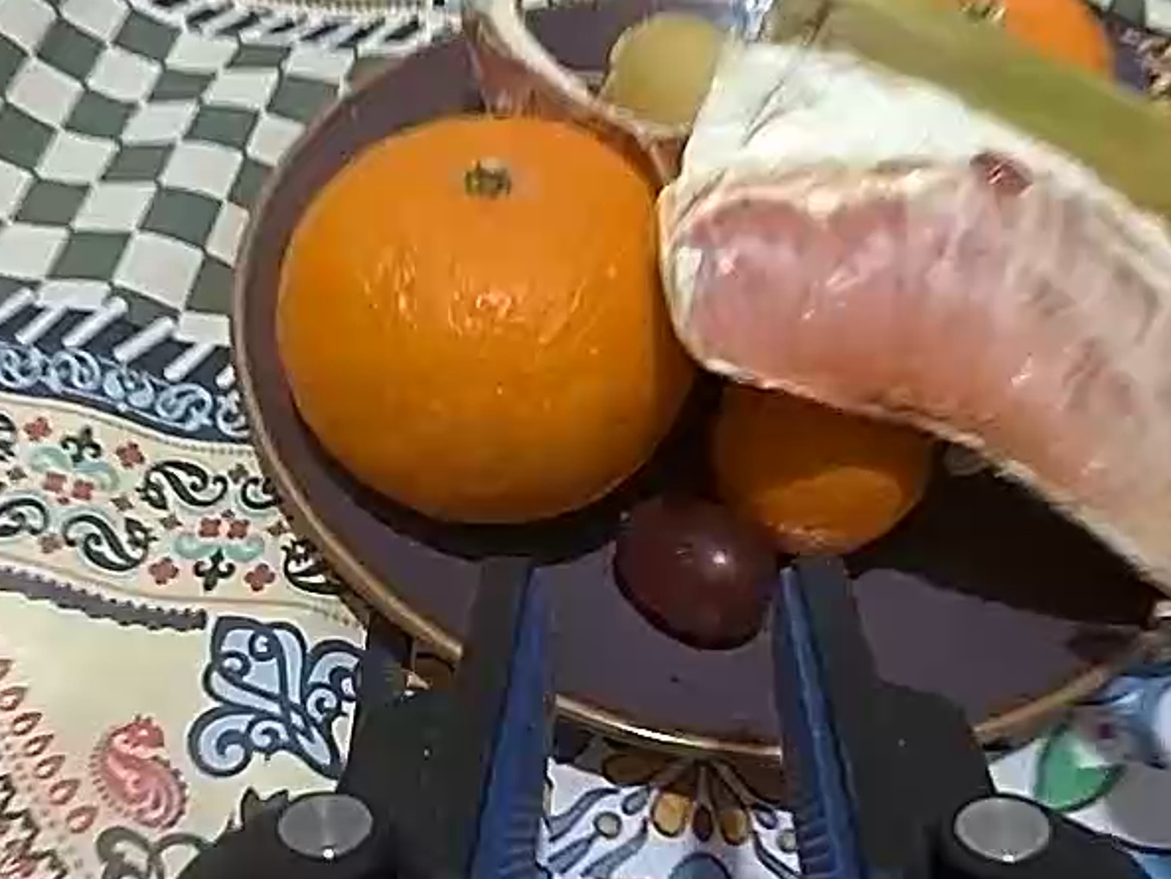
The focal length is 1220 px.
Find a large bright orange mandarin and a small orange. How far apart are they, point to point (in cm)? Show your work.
Large bright orange mandarin: at (476, 348), depth ≈ 16.4 cm
Small orange: at (818, 475), depth ≈ 17.8 cm
Offset in the image plane ≈ 5.2 cm
Depth offset = 17.8 − 16.4 = 1.4 cm
Distance = √(offset in the image plane² + depth offset²) = √(5.2² + 1.4²) = 5.4 cm
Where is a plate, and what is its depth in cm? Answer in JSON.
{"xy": [982, 599], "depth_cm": 18.9}
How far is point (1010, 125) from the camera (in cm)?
18.2
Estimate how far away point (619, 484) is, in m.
0.183
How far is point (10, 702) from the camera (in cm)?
15.8
